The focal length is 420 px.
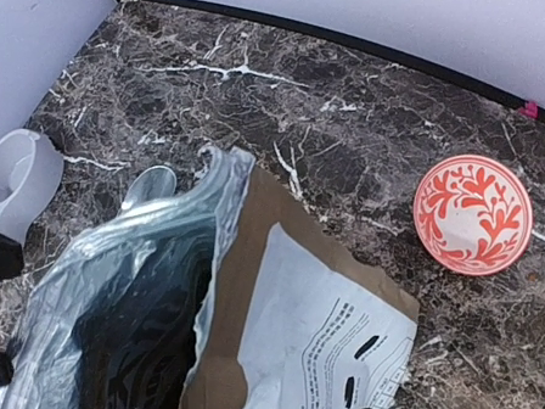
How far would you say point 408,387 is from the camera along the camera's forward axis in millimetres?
357

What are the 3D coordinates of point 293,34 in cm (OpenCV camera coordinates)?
(3.2, -23.7, 55.1)

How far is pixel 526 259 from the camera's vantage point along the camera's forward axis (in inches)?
14.54

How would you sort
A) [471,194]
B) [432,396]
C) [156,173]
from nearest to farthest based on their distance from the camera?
[432,396] → [471,194] → [156,173]

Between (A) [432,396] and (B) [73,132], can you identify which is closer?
(A) [432,396]

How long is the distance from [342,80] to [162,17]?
0.349 m

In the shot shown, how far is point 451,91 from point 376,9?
5.43 inches

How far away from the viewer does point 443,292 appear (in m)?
0.382

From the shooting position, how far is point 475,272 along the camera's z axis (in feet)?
1.077

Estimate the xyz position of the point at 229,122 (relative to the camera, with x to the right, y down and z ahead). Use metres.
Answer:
(-0.054, -0.104, 0.522)

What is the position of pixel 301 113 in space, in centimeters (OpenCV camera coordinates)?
(3.5, -11.0, 49.9)

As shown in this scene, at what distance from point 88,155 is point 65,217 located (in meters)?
0.098

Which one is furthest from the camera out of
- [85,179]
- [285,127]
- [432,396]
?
[85,179]

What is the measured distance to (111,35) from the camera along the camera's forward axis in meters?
0.668

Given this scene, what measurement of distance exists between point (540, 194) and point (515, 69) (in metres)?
0.150

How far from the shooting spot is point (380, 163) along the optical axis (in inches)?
17.67

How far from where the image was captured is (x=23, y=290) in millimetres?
514

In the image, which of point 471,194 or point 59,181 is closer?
point 471,194

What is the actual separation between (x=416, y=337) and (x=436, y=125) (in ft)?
0.768

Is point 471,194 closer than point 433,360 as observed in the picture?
No

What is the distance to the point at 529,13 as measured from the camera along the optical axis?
34.4cm

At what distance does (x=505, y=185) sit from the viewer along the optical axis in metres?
0.359

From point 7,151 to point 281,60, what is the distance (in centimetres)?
45.5
